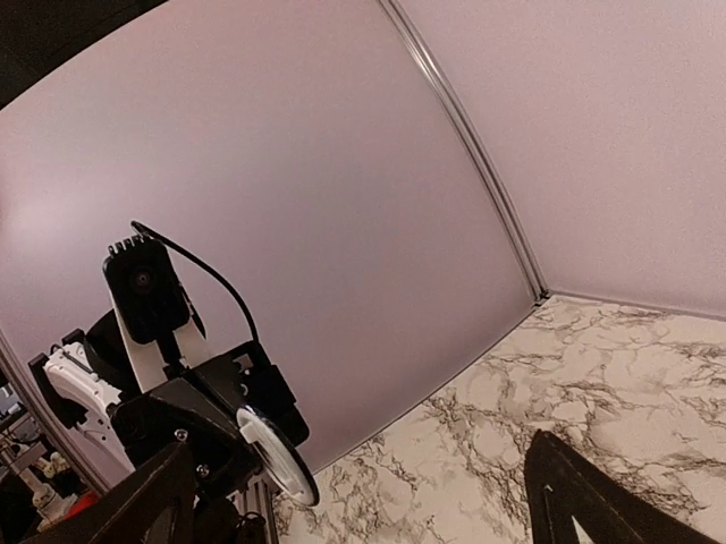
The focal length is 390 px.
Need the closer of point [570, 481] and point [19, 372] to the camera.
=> point [570, 481]
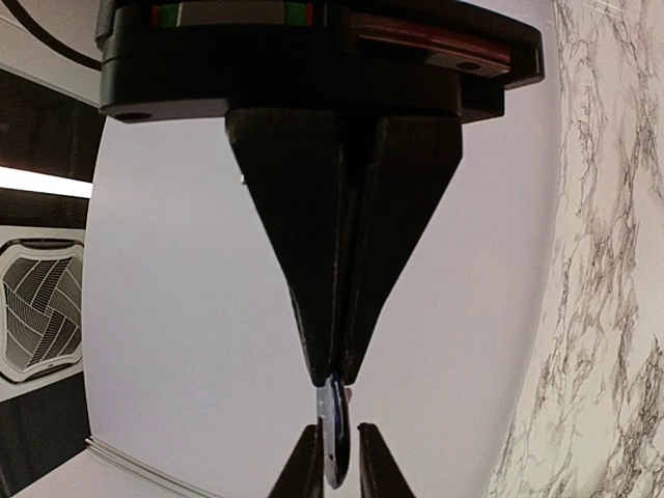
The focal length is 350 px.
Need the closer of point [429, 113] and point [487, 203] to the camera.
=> point [429, 113]
